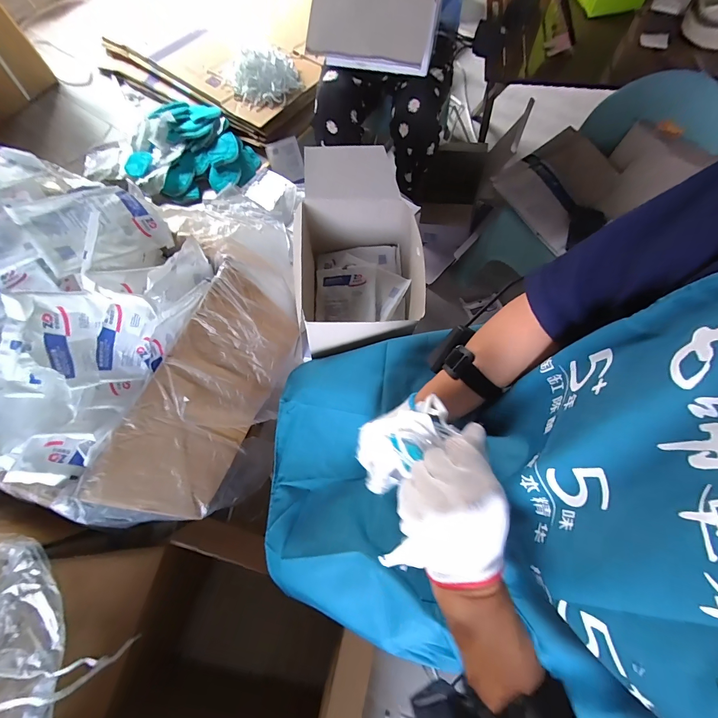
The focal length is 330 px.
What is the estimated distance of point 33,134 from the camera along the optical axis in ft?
4.426

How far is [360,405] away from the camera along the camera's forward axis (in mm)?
531

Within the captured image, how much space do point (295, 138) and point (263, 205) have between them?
1.101 feet

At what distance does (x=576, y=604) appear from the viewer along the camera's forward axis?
23.2 centimetres

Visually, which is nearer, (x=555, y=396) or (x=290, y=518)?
(x=555, y=396)

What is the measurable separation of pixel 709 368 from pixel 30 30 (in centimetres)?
273.5

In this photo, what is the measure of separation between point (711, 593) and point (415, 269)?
1.930 ft

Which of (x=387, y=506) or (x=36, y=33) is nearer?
(x=387, y=506)

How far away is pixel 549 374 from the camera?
325 millimetres

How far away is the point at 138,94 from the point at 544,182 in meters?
1.628

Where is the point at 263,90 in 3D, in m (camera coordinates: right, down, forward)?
(-0.346, -0.977, 1.208)

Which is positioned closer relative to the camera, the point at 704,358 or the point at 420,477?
the point at 704,358

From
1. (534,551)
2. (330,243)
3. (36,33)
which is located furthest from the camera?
(36,33)

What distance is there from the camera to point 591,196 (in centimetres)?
90.9

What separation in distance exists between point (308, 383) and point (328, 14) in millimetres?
1084

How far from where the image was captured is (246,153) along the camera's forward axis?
1238mm

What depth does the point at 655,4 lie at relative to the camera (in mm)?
1102

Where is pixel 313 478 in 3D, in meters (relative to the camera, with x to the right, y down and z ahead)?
(-0.074, 0.195, 0.541)

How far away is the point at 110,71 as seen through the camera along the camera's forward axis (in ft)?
4.711

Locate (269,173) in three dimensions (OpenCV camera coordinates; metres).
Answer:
(-0.329, -0.682, 1.220)

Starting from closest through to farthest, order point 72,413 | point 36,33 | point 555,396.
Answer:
point 555,396, point 72,413, point 36,33

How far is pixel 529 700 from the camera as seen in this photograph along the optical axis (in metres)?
0.218

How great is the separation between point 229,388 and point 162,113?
1.265 metres
